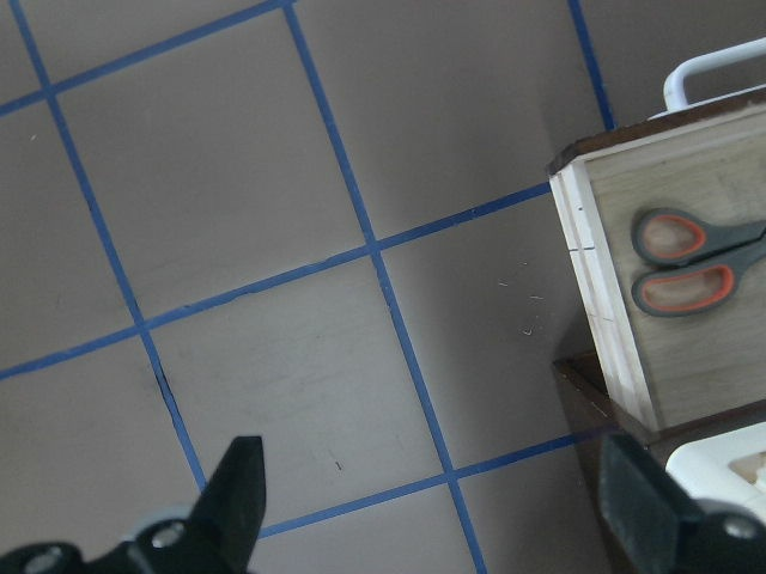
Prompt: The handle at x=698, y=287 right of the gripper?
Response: yep

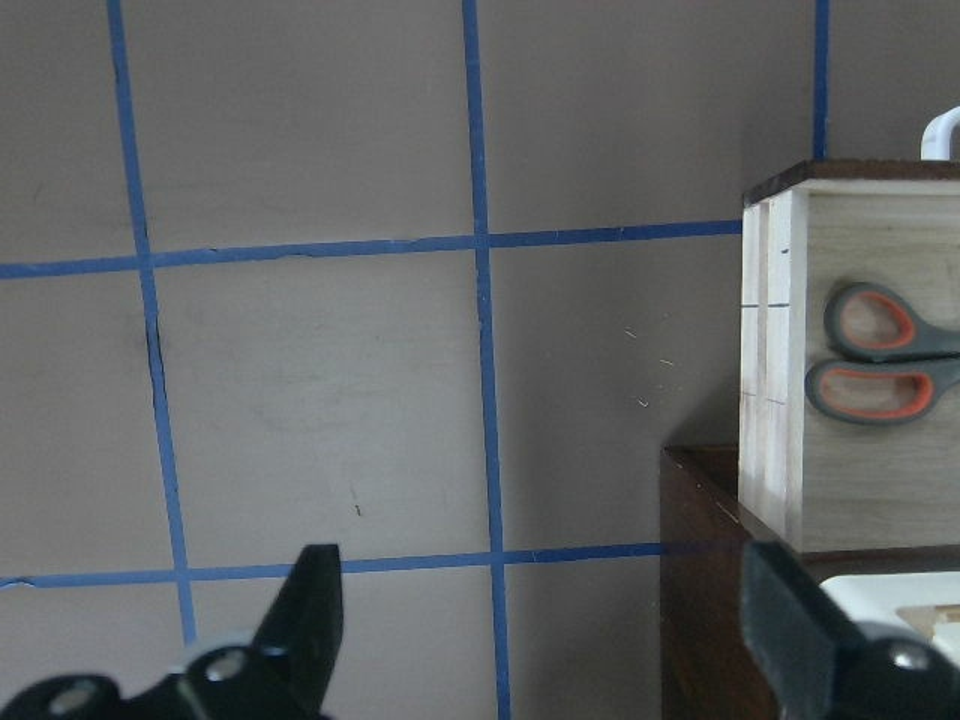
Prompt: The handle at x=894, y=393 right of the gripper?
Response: yep

